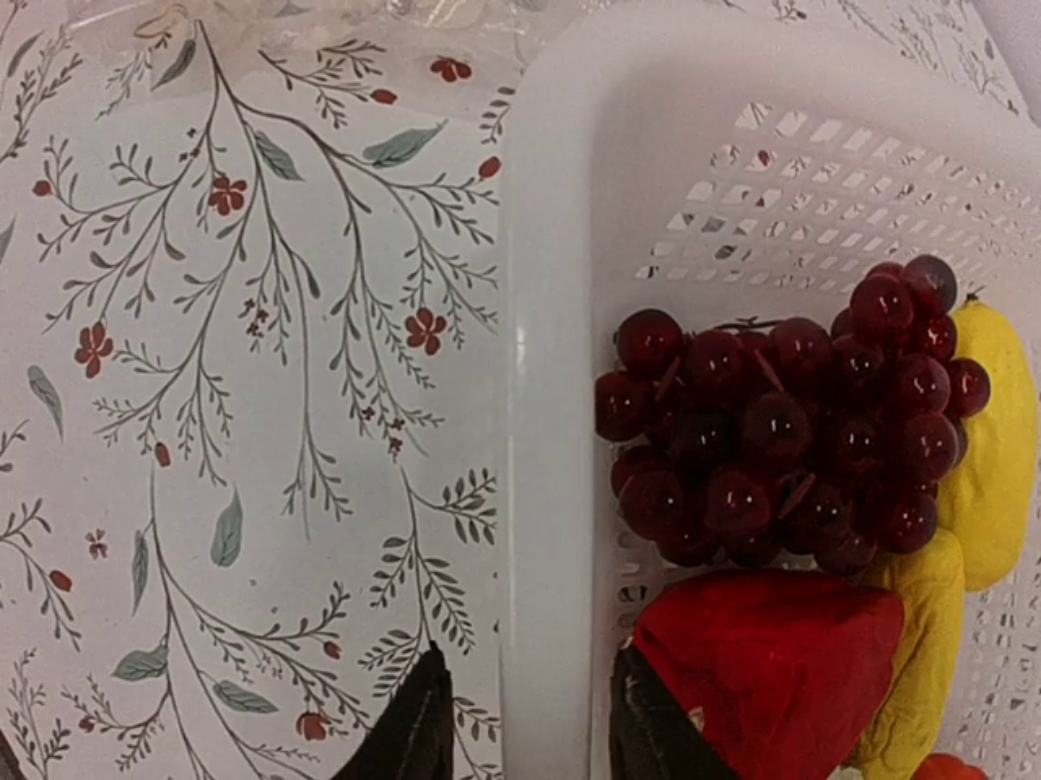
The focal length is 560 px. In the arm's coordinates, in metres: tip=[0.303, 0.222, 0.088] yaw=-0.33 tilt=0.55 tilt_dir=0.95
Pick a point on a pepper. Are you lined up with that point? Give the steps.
Pepper: at (775, 658)
Going straight down, the gripper lands at: (530, 670)
Error right in the picture ≈ 0.063 m
Error up in the picture ≈ -0.014 m, ignoring height (the point only appears above the landing spot because of the viewpoint)
Picture right, in the arm's axes = (cos(yaw), sin(yaw)) = (cos(-0.33), sin(-0.33)) = (0.946, -0.324)
Picture up, in the arm's axes = (-sin(yaw), cos(yaw)) = (0.324, 0.946)
Move = error right × picture right + error up × picture up = 0.063 × (0.946, -0.324) + (-0.014) × (0.324, 0.946) = (0.055, -0.034) m
New position = tip + move = (0.303, 0.222) + (0.055, -0.034) = (0.358, 0.188) m
Length of the move = √(0.055² + (-0.034)²) = 0.065 m
Lined up (within 0.02 m)? 0.065 ≥ 0.02, so no
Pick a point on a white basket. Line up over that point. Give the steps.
White basket: at (718, 166)
Going straight down, the gripper lands at: (530, 670)
Error right in the picture ≈ 0.048 m
Error up in the picture ≈ 0.103 m
Picture right, in the arm's axes = (cos(yaw), sin(yaw)) = (cos(-0.33), sin(-0.33)) = (0.946, -0.324)
Picture up, in the arm's axes = (-sin(yaw), cos(yaw)) = (0.324, 0.946)
Move = error right × picture right + error up × picture up = 0.048 × (0.946, -0.324) + 0.103 × (0.324, 0.946) = (0.079, 0.082) m
New position = tip + move = (0.303, 0.222) + (0.079, 0.082) = (0.382, 0.304) m
Length of the move = √(0.079² + 0.082²) = 0.114 m
Lined up before the move (within 0.02 m)? 0.114 ≥ 0.02, so no
